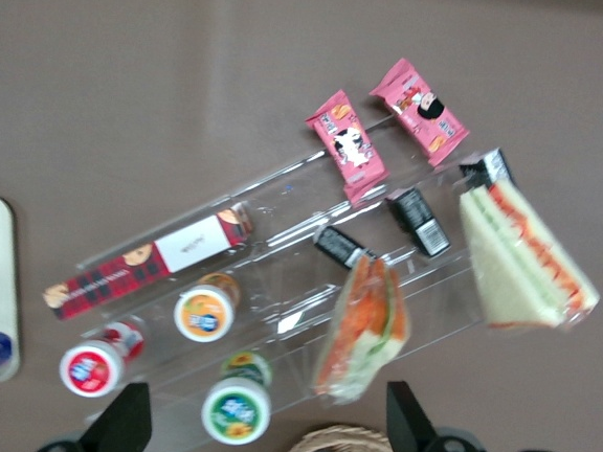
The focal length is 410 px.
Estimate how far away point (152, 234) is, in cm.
55.6
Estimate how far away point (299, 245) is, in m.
0.56
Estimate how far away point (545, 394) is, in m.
0.59
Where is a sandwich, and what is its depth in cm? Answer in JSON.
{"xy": [531, 286], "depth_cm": 32.5}
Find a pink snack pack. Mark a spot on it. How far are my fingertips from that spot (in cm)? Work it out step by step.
Where the fingertips would meet: at (272, 386), depth ≈ 15.5 cm
Pink snack pack: at (424, 116), depth ≈ 47.5 cm
Forward = object depth − fingertip depth = 47.5 − 15.5 = 32.0 cm
Right of the fingertips ≈ 15.9 cm
Down from the fingertips ≈ -20.8 cm
Straight-line distance = √(forward² + right² + down²) = √(32.0² + 15.9² + (-20.8)²) = 41.3 cm
